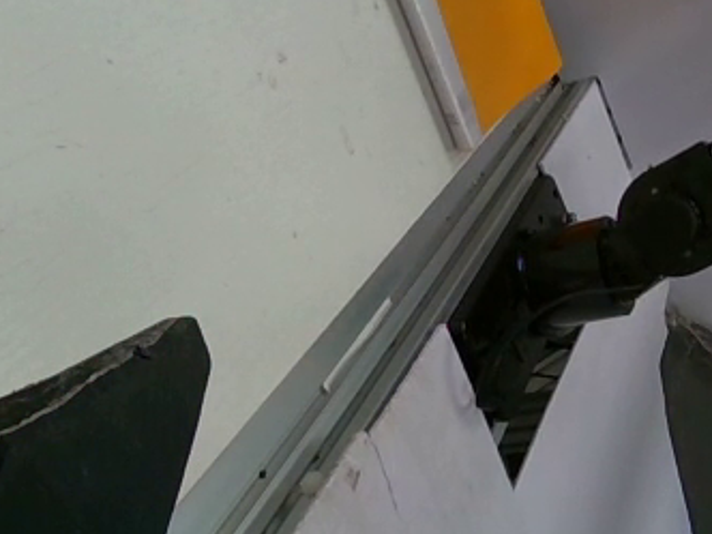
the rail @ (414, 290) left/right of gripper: Left.
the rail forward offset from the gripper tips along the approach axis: 17.8 centimetres.
